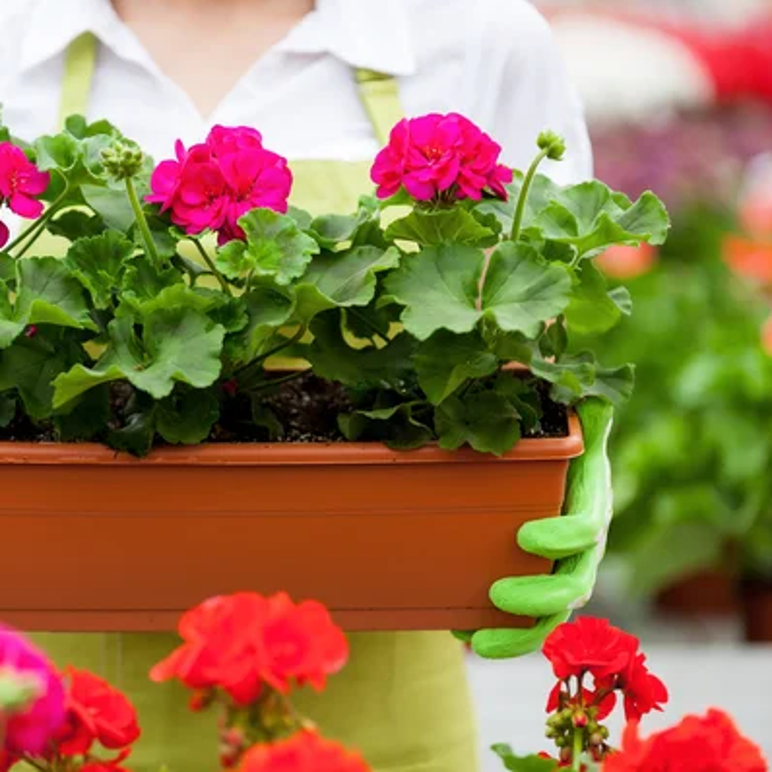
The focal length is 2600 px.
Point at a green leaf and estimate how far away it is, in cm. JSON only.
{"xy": [152, 355], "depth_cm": 165.9}
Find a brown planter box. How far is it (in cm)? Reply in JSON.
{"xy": [208, 526], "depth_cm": 172.6}
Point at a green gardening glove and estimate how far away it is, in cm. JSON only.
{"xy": [561, 547], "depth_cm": 173.7}
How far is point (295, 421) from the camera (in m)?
1.83
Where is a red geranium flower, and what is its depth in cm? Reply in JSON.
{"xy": [255, 646], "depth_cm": 137.0}
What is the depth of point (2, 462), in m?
1.71
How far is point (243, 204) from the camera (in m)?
1.68
